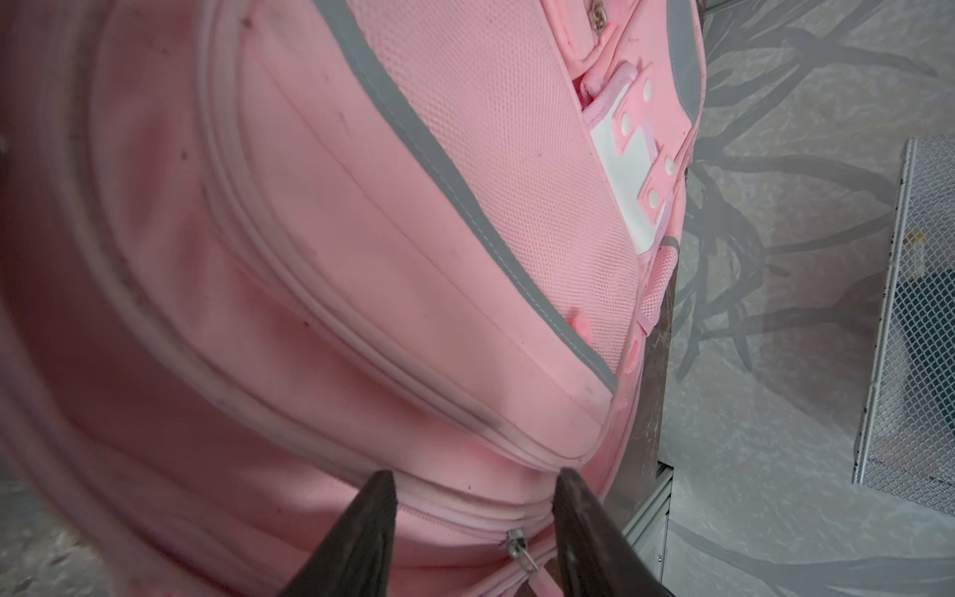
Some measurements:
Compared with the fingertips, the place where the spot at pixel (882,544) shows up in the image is lower.
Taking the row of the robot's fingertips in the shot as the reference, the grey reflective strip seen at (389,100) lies above it.
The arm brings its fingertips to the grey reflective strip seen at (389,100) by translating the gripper 2.2 cm left, 9.1 cm up and 3.3 cm forward.
